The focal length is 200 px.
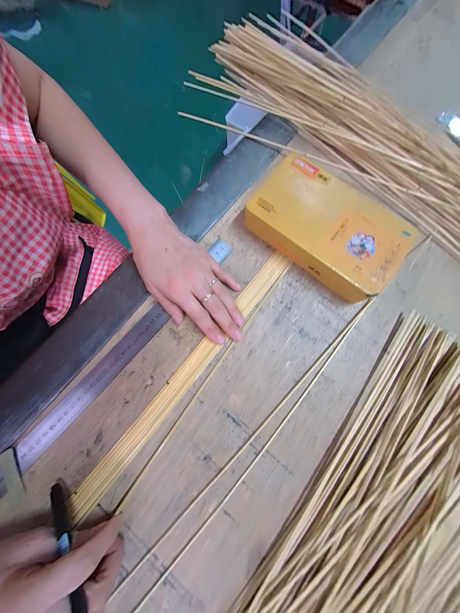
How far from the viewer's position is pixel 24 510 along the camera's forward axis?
21.3 centimetres

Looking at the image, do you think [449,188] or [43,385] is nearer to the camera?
[43,385]

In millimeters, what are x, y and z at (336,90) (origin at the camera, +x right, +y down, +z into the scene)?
(153, -312, 289)

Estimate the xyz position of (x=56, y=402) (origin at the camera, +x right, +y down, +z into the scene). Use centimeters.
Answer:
(-20.2, 11.2, 23.4)

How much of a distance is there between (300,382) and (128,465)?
0.213 meters

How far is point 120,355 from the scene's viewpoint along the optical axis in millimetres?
244

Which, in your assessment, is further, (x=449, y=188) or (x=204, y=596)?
(x=449, y=188)

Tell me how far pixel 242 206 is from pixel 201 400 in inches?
10.25

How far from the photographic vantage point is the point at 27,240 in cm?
20.1

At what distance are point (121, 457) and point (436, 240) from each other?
1.556 feet

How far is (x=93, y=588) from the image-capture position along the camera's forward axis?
165 millimetres

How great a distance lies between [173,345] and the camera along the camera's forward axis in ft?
0.812

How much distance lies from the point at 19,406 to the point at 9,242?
185 mm

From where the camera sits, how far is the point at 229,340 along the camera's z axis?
0.247m

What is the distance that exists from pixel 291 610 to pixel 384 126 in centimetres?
54.8

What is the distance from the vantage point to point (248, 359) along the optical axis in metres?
0.243

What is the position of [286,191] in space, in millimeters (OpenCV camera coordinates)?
(69, -142, 247)

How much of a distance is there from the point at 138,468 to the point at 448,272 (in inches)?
17.61

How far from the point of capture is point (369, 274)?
223 mm

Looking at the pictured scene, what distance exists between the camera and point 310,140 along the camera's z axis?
0.985 feet
